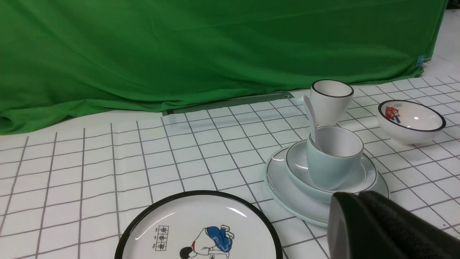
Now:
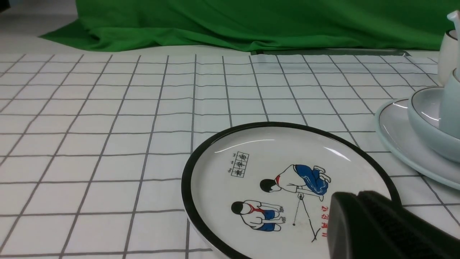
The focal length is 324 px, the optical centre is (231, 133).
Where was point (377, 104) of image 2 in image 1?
[267, 153]
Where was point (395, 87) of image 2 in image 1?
[281, 132]
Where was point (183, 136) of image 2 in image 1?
[109, 218]
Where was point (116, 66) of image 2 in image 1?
[35, 149]
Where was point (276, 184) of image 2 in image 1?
[193, 250]
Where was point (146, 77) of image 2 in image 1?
[66, 157]
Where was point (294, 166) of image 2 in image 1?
[205, 229]
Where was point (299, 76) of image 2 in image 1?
[205, 133]
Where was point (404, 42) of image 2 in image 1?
[287, 85]
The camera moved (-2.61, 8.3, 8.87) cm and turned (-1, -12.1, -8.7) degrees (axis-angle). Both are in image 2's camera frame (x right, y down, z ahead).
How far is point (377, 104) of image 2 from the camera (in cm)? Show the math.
Same point in image 1: (267, 153)
Lens distortion: small
Corrected for the turn = (267, 153) rotated by (1, 12.1, 8.7) degrees = (335, 159)
Shift in y = 159 - 104 = 55 px
Pixels from centre = 159 - 133 = 26 px
Depth = (focal length * move down - pixels from centre * move ahead) / shift = (324 * 8.3 - 26 * 8.87) / 55 = (2689.2 - 230.62) / 55 = 2458.58 / 55 = 44.7 cm
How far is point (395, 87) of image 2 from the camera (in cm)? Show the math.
Same point in image 1: (281, 132)
Lens distortion: small
Corrected for the turn = (281, 132) rotated by (1, 12.1, 8.7) degrees = (354, 140)
Shift in y = 140 - 87 = 53 px
Pixels from centre = 140 - 133 = 7 px
Depth = (focal length * move down - pixels from centre * move ahead) / shift = (324 * 8.3 - 7 * 8.87) / 53 = (2689.2 - 62.09) / 53 = 2627.11 / 53 = 49.6 cm
